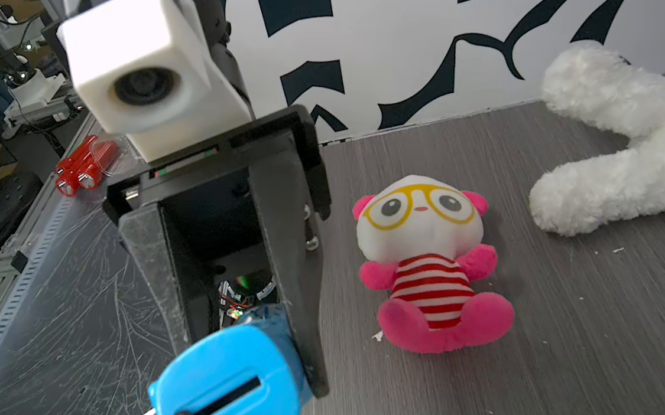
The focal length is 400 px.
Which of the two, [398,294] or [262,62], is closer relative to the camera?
[398,294]

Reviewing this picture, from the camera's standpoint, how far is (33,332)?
0.514 meters

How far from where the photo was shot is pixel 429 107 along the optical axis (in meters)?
0.734

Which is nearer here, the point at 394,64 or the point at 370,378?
the point at 370,378

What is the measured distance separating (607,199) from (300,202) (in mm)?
406

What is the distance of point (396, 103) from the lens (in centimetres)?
72.4

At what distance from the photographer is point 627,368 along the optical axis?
40.9 cm

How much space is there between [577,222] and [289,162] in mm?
398

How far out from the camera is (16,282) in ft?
1.925

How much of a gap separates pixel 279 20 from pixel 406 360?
479 mm

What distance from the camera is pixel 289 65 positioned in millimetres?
667

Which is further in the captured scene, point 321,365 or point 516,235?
point 516,235

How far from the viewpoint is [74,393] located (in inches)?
17.44

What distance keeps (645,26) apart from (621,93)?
0.840ft

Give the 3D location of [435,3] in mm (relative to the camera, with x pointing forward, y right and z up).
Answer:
(618, 136, 267)

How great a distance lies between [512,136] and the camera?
613 mm

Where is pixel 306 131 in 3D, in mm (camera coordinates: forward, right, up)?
(180, -13, 32)

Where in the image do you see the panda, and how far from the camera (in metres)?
[428, 263], 0.421 metres
